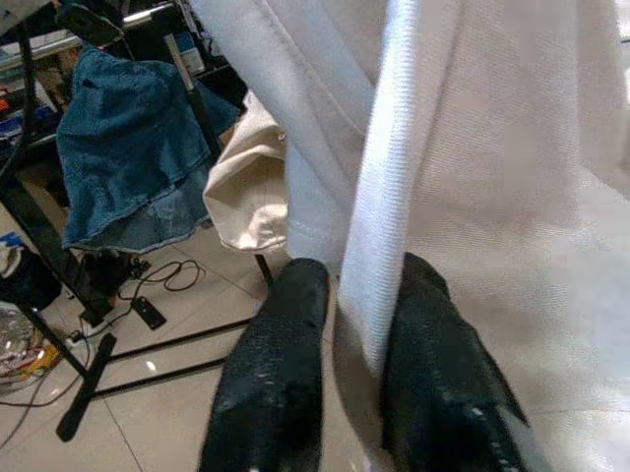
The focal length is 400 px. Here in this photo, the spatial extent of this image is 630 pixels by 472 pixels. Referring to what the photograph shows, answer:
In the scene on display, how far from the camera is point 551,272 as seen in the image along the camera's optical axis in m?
0.125

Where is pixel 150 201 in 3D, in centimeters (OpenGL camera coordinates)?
(-40.3, 7.4, -97.2)

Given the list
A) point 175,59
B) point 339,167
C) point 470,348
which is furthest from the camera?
point 175,59

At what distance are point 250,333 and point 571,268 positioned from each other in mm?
111

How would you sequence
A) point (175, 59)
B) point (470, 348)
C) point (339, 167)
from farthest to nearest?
1. point (175, 59)
2. point (339, 167)
3. point (470, 348)

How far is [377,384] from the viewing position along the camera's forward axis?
7.0cm

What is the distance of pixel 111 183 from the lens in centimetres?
92.9

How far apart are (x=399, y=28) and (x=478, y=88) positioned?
4.3 centimetres

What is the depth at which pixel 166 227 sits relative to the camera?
3.290 ft

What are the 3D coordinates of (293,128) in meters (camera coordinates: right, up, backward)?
(-0.005, 0.026, -0.099)

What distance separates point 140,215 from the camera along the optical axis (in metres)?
0.971

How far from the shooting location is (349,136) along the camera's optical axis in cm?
9.9

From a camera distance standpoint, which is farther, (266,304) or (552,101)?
(552,101)

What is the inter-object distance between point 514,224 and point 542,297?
0.024m

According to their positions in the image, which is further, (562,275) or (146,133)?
(146,133)

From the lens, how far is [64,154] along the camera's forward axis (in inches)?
35.18

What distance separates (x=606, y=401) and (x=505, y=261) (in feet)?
0.145

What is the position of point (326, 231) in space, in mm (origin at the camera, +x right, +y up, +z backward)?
(4, 0, -119)

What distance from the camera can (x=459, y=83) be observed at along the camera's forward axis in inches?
3.93

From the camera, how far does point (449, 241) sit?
0.383 ft

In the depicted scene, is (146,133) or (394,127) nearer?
(394,127)

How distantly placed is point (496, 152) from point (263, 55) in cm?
6.8

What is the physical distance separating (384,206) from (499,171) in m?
0.062
